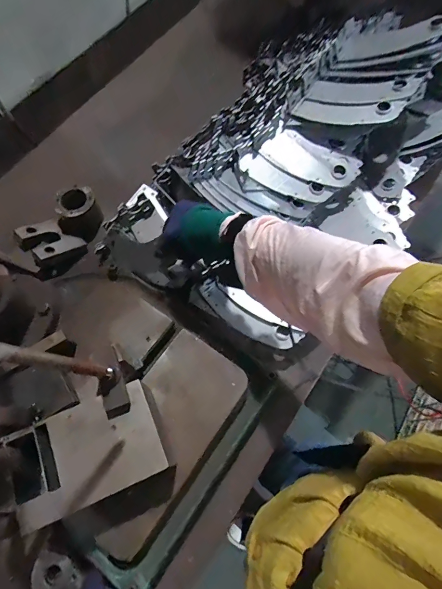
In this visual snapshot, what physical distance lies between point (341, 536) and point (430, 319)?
0.501 feet

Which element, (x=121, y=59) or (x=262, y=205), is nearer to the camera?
(x=262, y=205)

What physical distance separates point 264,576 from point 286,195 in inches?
20.96

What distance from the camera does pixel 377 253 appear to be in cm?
32.5

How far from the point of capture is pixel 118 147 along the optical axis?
2.653 ft

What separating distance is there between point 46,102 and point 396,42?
103.3 centimetres

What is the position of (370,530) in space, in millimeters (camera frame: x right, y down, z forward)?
(88, 138, 212)

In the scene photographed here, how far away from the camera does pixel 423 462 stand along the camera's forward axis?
226 millimetres

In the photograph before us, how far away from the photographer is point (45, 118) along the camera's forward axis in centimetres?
118.1

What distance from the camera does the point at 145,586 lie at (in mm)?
481

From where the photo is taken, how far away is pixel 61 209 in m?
0.686

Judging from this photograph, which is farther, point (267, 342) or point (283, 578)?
point (267, 342)

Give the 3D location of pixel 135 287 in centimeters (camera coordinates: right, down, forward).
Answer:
(-15.3, -1.3, 64.4)

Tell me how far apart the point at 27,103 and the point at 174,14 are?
2.365 ft

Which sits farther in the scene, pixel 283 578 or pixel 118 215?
pixel 118 215

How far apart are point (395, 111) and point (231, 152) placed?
10.74 inches

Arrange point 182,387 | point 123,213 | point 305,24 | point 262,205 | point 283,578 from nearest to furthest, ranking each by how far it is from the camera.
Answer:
point 283,578
point 182,387
point 262,205
point 123,213
point 305,24

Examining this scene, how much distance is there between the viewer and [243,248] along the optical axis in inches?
17.26

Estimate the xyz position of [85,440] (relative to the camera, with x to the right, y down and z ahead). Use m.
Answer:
(-0.173, 0.185, 0.459)

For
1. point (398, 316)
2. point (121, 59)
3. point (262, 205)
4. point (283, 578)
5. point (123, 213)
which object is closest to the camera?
point (398, 316)

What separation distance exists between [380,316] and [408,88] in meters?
0.498

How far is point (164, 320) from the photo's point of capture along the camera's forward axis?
23.43 inches

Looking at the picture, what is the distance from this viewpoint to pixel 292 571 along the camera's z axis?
0.324 m
